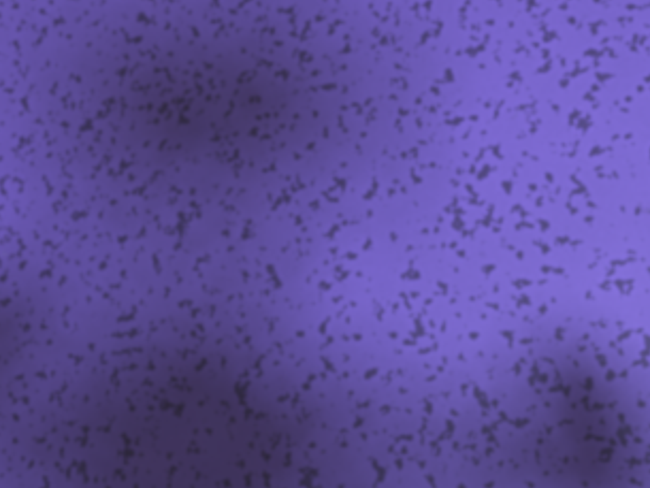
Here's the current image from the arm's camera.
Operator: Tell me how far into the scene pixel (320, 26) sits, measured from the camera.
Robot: 8.7 inches
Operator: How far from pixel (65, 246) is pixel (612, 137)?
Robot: 5.8 inches
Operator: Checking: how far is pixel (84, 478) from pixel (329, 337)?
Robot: 3.0 inches
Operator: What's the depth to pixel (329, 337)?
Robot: 7.9 inches
